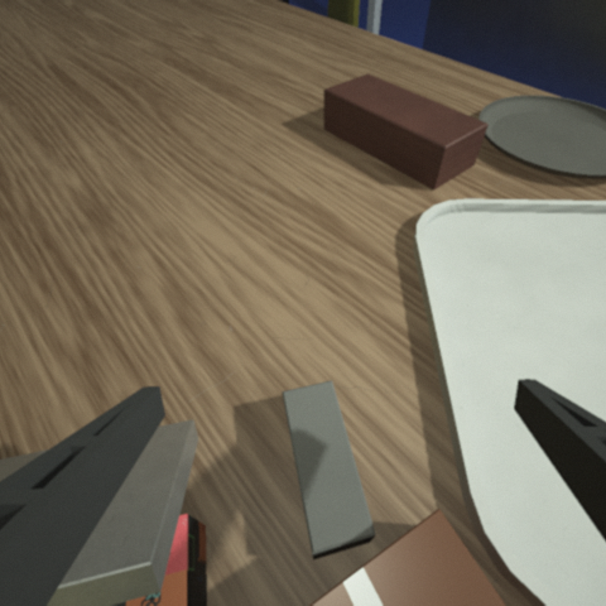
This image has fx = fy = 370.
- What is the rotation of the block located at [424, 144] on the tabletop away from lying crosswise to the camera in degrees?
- 50 deg
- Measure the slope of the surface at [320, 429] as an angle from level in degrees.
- 0 deg
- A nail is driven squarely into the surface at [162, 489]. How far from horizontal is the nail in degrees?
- 54 deg
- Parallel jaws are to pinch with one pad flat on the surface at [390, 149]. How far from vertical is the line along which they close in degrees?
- 90 deg
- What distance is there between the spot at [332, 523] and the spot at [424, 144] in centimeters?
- 26.2 centimetres
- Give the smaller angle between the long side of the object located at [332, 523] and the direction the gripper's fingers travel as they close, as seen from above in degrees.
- 76 deg
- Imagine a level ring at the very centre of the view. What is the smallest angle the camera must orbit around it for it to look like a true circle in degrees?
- 39 deg
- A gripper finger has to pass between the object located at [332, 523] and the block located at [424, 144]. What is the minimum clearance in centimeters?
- 20.0 centimetres
